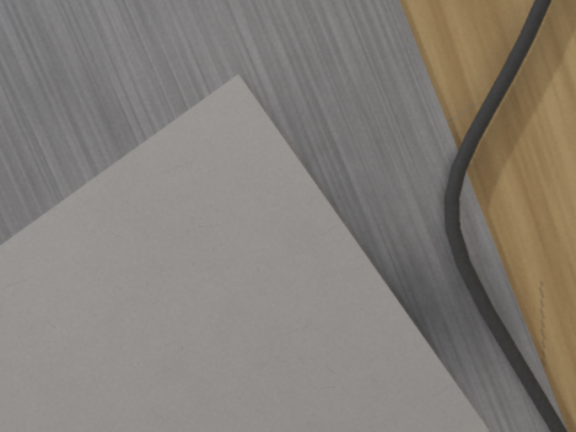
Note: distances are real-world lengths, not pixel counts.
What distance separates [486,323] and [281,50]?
0.278 ft

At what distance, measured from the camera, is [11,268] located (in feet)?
0.620

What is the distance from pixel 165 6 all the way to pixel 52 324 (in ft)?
0.273

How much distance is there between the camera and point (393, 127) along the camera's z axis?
0.622ft

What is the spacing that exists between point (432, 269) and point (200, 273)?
58 millimetres

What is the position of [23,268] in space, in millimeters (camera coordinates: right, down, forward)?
(-65, 13, 189)

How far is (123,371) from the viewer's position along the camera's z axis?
19.1 centimetres

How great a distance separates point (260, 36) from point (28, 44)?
57mm

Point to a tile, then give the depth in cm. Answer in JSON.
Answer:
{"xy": [192, 346], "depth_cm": 19.0}

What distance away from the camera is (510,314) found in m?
0.192

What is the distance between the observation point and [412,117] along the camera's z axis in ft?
0.621

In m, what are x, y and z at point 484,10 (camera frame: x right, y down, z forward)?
(0.049, -0.051, 0.190)

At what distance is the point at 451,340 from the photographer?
0.632ft

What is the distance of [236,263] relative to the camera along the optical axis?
0.189 meters

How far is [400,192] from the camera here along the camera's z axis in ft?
0.625
